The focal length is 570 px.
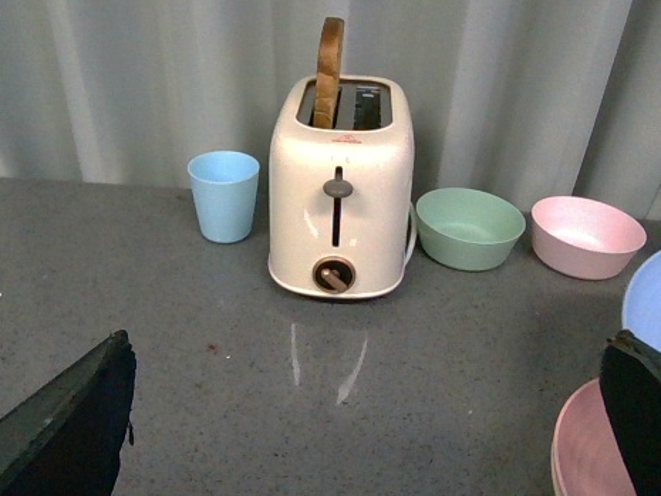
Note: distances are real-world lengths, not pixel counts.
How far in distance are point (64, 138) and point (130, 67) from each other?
146mm

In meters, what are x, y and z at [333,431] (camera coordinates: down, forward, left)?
(0.140, 0.437, -0.002)

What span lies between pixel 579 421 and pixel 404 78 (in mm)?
434

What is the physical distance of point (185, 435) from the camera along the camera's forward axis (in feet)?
1.39

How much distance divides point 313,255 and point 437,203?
237mm

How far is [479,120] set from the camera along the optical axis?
0.69 metres

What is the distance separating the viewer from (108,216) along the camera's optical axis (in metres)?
0.70

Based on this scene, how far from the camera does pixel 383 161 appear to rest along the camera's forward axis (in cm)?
47.8

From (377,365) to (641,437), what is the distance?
415 millimetres

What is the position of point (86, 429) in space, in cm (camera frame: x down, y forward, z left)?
(2.6, 8.0, 3.5)

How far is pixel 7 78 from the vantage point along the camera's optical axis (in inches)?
27.67

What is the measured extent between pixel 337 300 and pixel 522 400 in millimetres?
196

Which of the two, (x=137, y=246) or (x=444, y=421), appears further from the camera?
(x=137, y=246)

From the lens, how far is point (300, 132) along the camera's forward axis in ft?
1.60

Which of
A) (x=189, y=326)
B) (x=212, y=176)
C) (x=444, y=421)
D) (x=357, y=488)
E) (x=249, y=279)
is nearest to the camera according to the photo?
(x=357, y=488)

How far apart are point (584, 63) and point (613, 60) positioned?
37mm

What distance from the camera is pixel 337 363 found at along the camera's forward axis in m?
0.50

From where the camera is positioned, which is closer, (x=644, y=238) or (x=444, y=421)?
(x=444, y=421)

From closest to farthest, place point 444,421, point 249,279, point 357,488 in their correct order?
point 357,488 → point 444,421 → point 249,279

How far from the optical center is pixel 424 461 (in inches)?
16.45

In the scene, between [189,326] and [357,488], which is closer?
[357,488]

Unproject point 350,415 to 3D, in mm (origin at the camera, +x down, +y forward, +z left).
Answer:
(132, 449, -15)

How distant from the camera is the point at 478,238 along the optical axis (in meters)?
0.68
